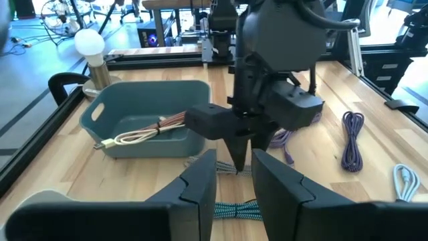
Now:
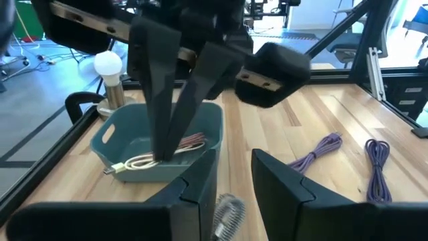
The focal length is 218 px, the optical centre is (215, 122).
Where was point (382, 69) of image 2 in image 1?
[361, 47]
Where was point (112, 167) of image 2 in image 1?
[102, 142]
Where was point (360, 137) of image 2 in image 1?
[339, 110]
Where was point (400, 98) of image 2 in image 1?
[377, 74]
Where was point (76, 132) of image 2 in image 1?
[64, 112]
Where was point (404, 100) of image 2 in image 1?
[381, 76]
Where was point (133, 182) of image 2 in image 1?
[124, 158]
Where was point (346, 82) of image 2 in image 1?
[328, 59]
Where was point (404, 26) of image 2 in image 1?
[387, 5]
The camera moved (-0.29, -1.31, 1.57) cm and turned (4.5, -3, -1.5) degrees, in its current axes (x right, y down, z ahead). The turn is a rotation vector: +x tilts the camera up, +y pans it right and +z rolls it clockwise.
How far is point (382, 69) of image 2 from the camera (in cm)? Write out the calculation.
In image 1: (361, 47)
Lens distortion: small
With the camera's turn undone = (361, 47) rotated by (-4.5, 3, 1.5) degrees = (376, 67)
Shift in x = 376 − 382 = -6 px, too small to triangulate
Estimated depth ≈ 67.7 cm
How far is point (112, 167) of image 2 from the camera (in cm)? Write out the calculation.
In image 1: (102, 142)
Lens distortion: small
With the camera's turn undone = (102, 142) rotated by (-4.5, 3, 1.5) degrees = (114, 156)
Shift in y = 156 − 167 = -11 px
Pixels from centre = 156 − 122 = 34 px
Depth = (focal length × move down − pixels from centre × move ahead) ÷ shift = (218 × (-1.31) − 34 × 1.57) ÷ (-11) = (-285.58 − 53.38) ÷ (-11) = -338.96 ÷ (-11) = 30.8 cm
